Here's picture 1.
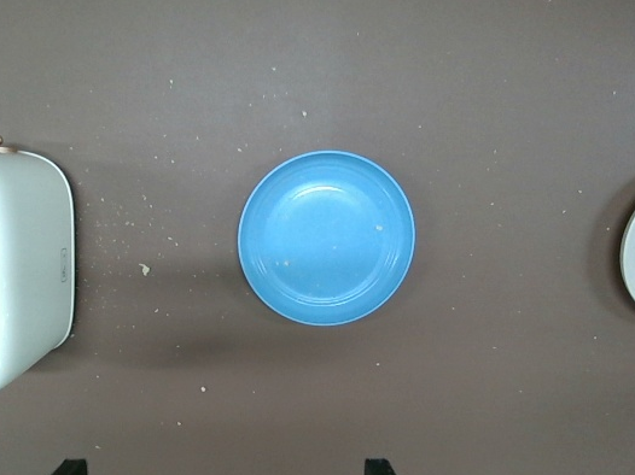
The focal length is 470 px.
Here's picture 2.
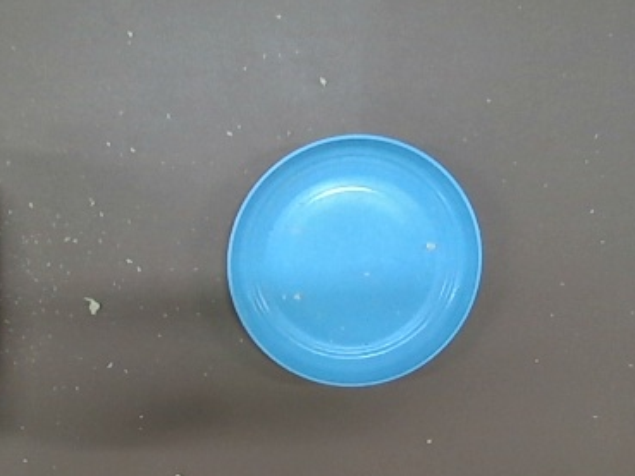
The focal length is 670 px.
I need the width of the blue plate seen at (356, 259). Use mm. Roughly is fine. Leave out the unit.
199
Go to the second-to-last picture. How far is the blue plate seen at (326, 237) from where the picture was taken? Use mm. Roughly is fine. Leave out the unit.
542
